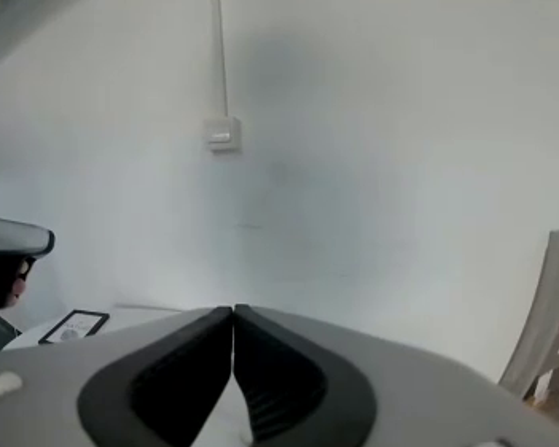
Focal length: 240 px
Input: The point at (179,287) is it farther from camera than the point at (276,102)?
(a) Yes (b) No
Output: (a) Yes
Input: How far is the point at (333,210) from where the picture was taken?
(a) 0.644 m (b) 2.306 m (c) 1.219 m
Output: (a) 0.644 m
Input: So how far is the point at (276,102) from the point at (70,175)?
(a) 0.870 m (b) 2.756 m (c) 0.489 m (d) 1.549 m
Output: (a) 0.870 m
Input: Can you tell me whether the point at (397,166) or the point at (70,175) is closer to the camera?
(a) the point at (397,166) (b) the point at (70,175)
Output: (a) the point at (397,166)
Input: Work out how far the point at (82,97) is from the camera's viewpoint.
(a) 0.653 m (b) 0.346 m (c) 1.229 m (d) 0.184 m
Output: (a) 0.653 m
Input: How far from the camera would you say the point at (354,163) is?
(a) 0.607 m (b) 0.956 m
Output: (a) 0.607 m
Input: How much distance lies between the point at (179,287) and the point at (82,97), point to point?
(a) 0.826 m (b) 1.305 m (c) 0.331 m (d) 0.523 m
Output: (a) 0.826 m
